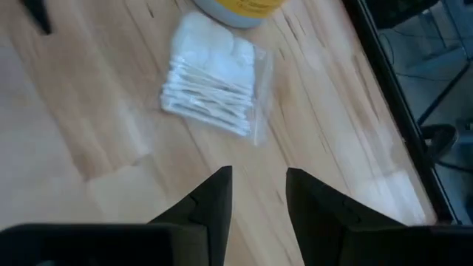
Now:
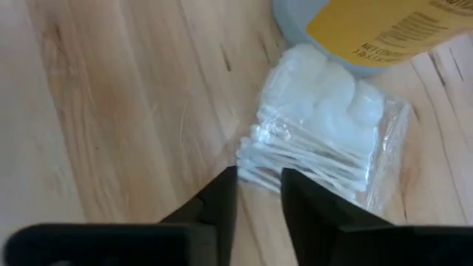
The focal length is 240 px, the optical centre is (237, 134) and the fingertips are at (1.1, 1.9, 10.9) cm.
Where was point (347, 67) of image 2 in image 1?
[229, 24]
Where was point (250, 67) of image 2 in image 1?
[168, 16]
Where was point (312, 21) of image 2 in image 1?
out of view
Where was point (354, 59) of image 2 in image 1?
[237, 9]
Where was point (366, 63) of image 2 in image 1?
[245, 13]
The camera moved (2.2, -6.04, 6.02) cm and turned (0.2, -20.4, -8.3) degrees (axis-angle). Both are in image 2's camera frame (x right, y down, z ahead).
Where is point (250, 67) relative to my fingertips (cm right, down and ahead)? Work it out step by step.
Same point in image 1: (168, 16)
Lens distortion: small
With the camera's turn undone = (168, 16) rotated by (-0.2, 20.4, 8.3) degrees = (272, 18)
Disparity in y = 18 − 67 = -49 px
Pixels from centre = 18 − 134 = -116 px
Depth = (focal length × move down − pixels from centre × move ahead) ÷ disparity = (240 × (-6.04) − (-116) × 6.02) ÷ (-49) = (-1449.6 − (-698.32)) ÷ (-49) = -751.28 ÷ (-49) = 15.3 cm
Right of the camera = (x − centre x) × depth ÷ focal length = (250 − 237) × 15.3 ÷ 240 = 0.8 cm
Down from the camera = (y − centre y) × depth ÷ focal length = (67 − 134) × 15.3 ÷ 240 = -4.3 cm
Offset = (right, down, depth) − fingertips = (0.8, -4.3, 15.3) − (1.1, 1.9, 10.9) = (-0.3, -6.2, 4.4) cm
Between the fingers? no
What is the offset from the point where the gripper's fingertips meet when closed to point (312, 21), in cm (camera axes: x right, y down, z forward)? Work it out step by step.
Same point in image 1: out of view, so can't triangulate
Estimated depth ≈ 12.8 cm
Right of the camera = (x − centre x) × depth ÷ focal length = (312 − 237) × 12.8 ÷ 240 = 4.0 cm
Down from the camera = (y − centre y) × depth ÷ focal length = (21 − 134) × 12.8 ÷ 240 = -6.0 cm
Offset = (right, down, depth) − fingertips = (4.0, -6.0, 12.8) − (1.1, 1.9, 10.9) = (2.9, -7.9, 1.9) cm
Between the fingers? no
